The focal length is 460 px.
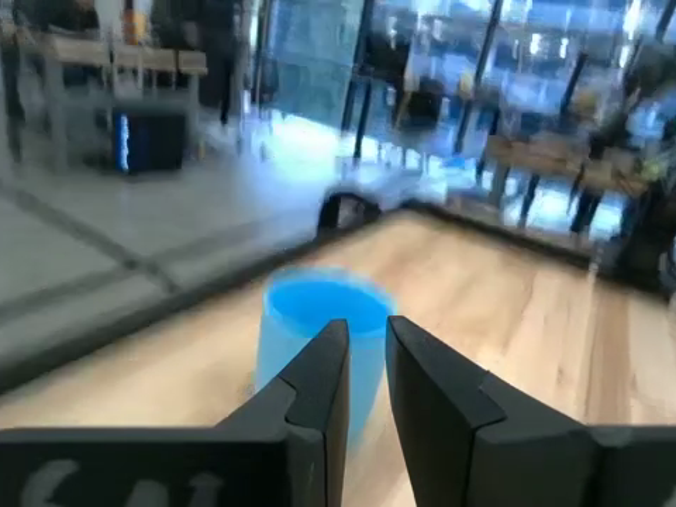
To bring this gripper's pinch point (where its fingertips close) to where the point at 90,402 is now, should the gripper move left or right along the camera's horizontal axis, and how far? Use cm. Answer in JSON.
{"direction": "left", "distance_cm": 17.0}

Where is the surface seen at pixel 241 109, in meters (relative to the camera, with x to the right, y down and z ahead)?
(-0.979, -1.456, 4.586)

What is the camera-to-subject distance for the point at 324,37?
442.6cm

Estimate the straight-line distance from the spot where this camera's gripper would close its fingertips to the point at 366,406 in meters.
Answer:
0.195

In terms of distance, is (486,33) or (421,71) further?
(421,71)

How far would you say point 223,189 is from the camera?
3448 mm

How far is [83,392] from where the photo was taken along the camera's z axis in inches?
11.79

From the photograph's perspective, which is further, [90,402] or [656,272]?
[656,272]

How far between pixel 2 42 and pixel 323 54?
2.656m

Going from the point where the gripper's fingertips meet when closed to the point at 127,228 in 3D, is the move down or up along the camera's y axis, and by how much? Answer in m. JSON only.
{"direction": "up", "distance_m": 0.158}

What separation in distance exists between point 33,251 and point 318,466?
98.93 inches

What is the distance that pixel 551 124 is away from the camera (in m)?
3.242

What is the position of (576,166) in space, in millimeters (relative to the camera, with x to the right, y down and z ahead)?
(915, -332, 1778)

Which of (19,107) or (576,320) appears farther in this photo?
(19,107)

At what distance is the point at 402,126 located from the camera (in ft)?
14.453

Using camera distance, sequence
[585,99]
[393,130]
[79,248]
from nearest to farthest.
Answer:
[79,248], [585,99], [393,130]

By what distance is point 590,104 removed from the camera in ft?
10.344

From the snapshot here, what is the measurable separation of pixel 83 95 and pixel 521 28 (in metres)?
3.289

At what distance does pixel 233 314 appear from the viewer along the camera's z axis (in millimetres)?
422

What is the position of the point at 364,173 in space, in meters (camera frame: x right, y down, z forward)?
(0.255, -0.795, 4.601)

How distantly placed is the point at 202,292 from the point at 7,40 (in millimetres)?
3678

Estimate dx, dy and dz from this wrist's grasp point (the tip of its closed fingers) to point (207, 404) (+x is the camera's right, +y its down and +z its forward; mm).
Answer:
(-97, 85, 203)

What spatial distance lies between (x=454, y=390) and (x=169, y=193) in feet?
10.935

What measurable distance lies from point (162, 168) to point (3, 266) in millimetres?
1626

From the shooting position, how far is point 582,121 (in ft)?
10.297

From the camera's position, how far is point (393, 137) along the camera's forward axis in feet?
14.678

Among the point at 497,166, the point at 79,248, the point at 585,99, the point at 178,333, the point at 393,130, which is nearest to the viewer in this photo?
the point at 178,333
